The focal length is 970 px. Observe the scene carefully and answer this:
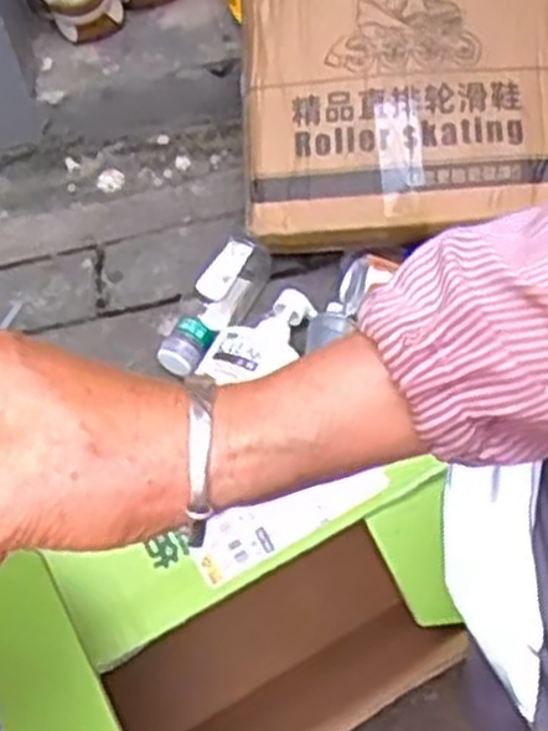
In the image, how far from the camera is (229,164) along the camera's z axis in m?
1.186

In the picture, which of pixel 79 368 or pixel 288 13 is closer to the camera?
pixel 79 368

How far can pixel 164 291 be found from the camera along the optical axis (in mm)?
1068

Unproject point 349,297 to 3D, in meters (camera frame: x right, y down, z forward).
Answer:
(0.073, -0.066, 0.951)

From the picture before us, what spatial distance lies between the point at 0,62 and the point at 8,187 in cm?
15.2

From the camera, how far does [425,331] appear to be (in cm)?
30.4

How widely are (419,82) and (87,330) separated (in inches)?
17.12

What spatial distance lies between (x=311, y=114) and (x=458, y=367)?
72.6 centimetres

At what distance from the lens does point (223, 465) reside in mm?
302

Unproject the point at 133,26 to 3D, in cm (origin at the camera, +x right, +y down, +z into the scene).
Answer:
(-18.0, -43.3, 122.6)

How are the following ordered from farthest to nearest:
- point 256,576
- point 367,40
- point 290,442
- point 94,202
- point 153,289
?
point 94,202 > point 153,289 > point 367,40 > point 256,576 > point 290,442

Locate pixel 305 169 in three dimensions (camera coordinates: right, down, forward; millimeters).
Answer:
(32, -199, 981)

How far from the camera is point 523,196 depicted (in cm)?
95.7

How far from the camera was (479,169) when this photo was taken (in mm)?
957

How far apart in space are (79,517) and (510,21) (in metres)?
0.813

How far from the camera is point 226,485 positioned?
304 mm

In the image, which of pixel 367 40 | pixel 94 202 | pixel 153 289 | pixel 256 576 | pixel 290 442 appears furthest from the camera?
pixel 94 202

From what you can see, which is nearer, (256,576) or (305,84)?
(256,576)

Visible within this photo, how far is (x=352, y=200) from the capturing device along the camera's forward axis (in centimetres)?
96.0

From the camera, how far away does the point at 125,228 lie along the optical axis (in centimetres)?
114.7

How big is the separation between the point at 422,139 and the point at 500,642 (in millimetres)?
637

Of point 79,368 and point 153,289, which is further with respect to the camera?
point 153,289

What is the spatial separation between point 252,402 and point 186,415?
21mm
